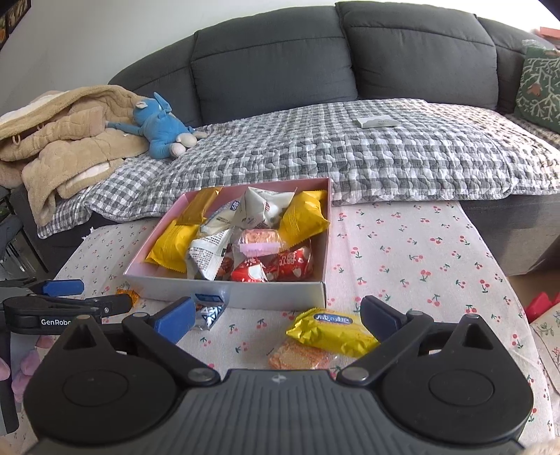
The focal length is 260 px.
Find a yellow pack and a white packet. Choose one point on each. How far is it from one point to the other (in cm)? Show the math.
Yellow pack: pixel (302, 222), depth ≈ 28.5 cm
White packet: pixel (207, 251), depth ≈ 28.0 cm
Offset across the image ≈ 11.0 cm
Depth offset = 28.5 - 28.0 = 0.5 cm
Distance = √(offset across the image² + depth offset²) = √(11.0² + 0.5²) = 11.0 cm
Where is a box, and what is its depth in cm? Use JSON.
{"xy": [152, 281], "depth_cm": 28.1}
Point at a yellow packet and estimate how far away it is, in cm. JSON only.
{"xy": [331, 330], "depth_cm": 18.9}
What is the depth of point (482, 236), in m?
0.396
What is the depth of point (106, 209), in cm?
52.6
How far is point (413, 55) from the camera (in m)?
0.610
